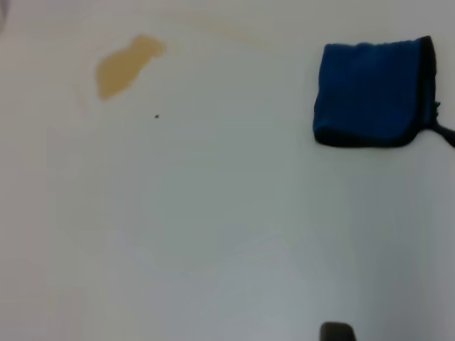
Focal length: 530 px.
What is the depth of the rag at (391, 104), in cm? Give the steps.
True span ≈ 11.3 cm
Edge pixels: (391, 147), (393, 42)
Span in the image = sqrt((393 - 391)^2 + (147 - 42)^2) = 105 px
Distance = focal length * true span / span in the image = 530 * 11.3 / 105 = 57.0 cm
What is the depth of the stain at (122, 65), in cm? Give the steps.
True span ≈ 8.4 cm
Edge pixels: (98, 89), (153, 37)
Span in the image = sqrt((153 - 98)^2 + (89 - 37)^2) = 76 px
Distance = focal length * true span / span in the image = 530 * 8.4 / 76 = 58.6 cm
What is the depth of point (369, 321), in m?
0.490
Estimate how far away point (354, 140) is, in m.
0.532
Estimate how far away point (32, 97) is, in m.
0.579
